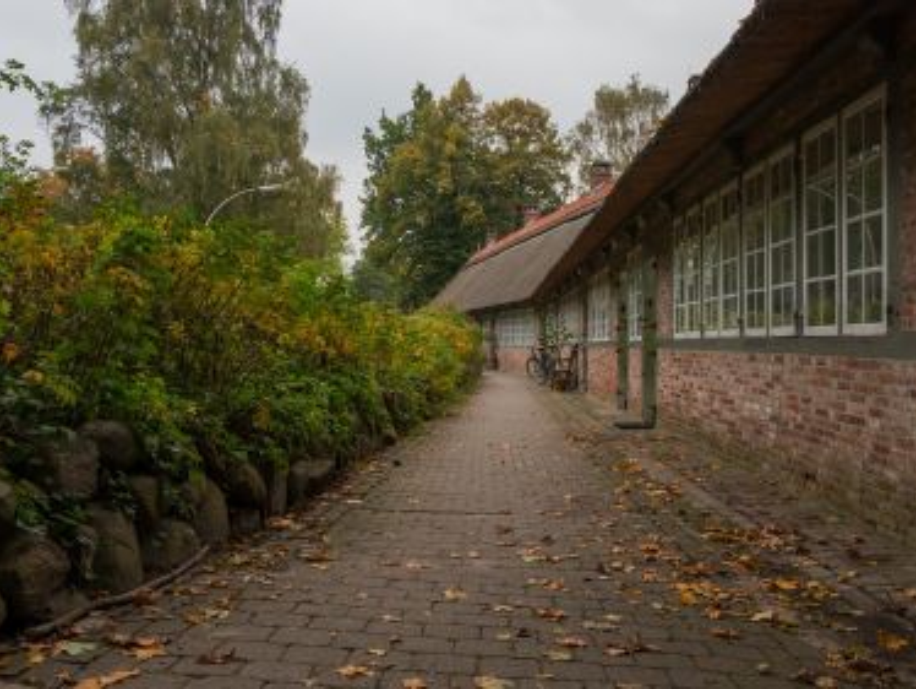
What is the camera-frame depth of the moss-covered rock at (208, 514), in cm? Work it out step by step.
Edges: (204, 476), (213, 544)
Actual size across the view ≈ 40.1 cm
Apparent size = √((213 - 204)² + (544 - 476)²) = 69 px
Focal length ≈ 920 px
Distance from the camera = focal length × actual size / apparent size = 920 × 40.1 / 69 = 534.7 cm
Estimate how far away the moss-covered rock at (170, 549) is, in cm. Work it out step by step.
Edges: (143, 563), (196, 532)
Actual size across the view ≈ 32.4 cm
Apparent size = √((196 - 143)² + (563 - 532)²) = 61 px
Distance from the camera = focal length × actual size / apparent size = 920 × 32.4 / 61 = 488.7 cm
